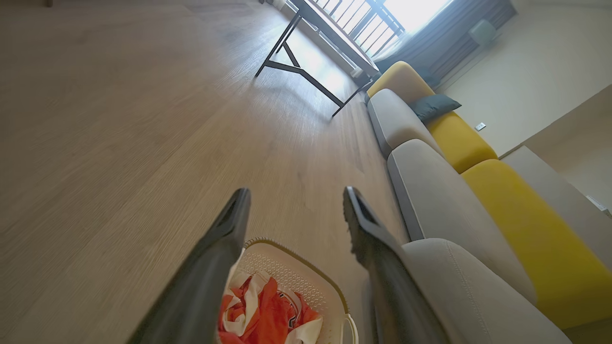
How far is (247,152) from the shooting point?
898 mm

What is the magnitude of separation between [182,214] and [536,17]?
15.189 feet

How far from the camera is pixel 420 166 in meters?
1.555

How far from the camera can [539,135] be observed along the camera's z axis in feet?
6.915

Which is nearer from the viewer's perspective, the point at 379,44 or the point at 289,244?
the point at 289,244

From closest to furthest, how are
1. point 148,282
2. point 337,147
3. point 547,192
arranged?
point 148,282, point 337,147, point 547,192

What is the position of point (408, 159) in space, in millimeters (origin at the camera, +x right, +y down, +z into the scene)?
(745, -39, 1701)

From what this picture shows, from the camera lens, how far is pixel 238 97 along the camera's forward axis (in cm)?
112.1

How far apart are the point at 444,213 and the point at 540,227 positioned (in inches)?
26.74

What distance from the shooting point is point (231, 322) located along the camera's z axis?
0.419 m

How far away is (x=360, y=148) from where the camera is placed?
1.793 m

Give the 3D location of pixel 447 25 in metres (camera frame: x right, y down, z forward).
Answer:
(2.112, -2.061, 3.404)

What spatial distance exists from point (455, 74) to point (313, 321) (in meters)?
4.268

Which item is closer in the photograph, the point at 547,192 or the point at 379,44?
the point at 547,192

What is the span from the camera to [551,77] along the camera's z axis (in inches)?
89.64

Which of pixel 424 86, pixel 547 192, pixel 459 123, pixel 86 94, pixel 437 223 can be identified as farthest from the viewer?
pixel 424 86

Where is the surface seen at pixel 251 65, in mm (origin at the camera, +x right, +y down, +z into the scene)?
(-328, -616, 1461)

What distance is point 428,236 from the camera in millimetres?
1186

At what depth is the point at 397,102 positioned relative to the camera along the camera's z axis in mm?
2455

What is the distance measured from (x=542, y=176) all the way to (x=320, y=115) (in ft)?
6.060

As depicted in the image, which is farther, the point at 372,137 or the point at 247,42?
the point at 372,137

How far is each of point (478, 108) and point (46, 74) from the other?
362.0 cm

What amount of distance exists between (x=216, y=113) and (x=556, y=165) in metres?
2.996
